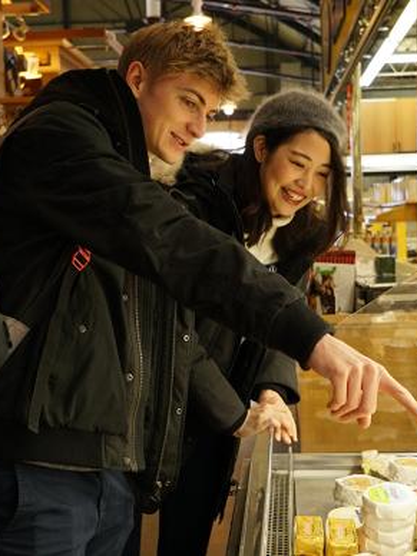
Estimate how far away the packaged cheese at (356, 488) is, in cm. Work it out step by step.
Edge pixels: (335, 480), (381, 482)
Real span ≈ 12.7 cm
Span in the image = √((381 − 335)² + (482 − 480)²) = 46 px
Focal length ≈ 790 px
Depth = focal length × real span ÷ span in the image = 790 × 12.7 ÷ 46 = 218.1 cm
